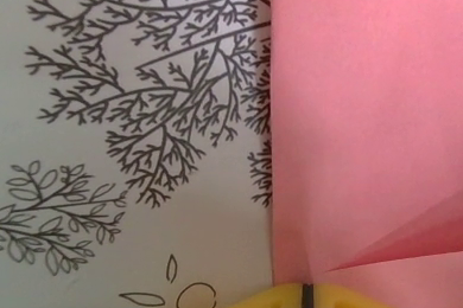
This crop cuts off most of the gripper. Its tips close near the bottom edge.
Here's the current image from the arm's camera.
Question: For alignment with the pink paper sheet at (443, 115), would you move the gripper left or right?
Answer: right

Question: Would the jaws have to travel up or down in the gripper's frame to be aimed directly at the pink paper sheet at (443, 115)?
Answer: up

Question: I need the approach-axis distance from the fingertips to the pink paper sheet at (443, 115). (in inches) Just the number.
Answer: 0.9

